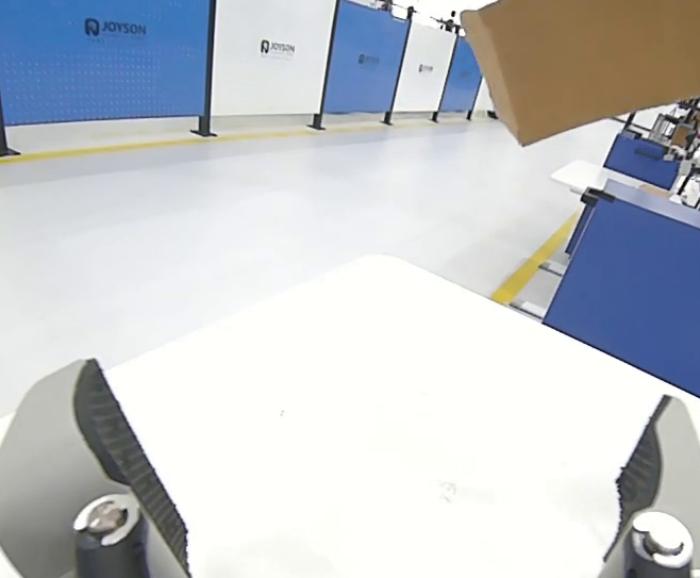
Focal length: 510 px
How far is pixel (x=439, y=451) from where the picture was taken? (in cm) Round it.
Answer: 45 cm
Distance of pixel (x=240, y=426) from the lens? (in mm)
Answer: 438 mm
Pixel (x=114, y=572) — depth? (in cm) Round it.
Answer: 7 cm
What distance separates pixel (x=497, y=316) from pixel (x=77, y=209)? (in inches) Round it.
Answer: 82 in
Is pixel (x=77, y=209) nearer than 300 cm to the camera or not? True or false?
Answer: true
